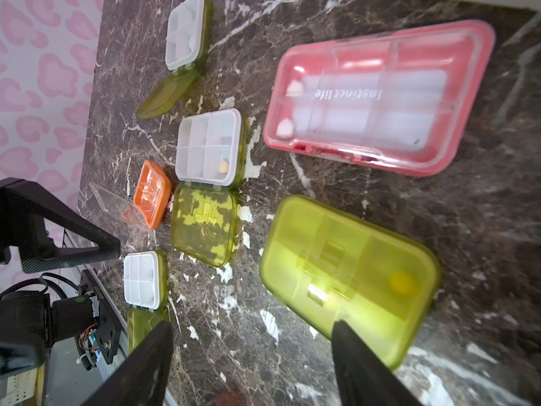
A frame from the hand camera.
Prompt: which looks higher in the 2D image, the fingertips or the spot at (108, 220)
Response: In the 2D image, the spot at (108, 220) appears higher than the fingertips.

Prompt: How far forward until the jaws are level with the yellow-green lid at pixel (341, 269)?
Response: Around 4.2 centimeters to go.

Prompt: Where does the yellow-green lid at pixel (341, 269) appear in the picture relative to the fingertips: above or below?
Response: In the picture, the yellow-green lid at pixel (341, 269) is above the fingertips.

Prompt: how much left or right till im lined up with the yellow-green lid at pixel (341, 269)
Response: I'd say 5.3 centimeters to the right.

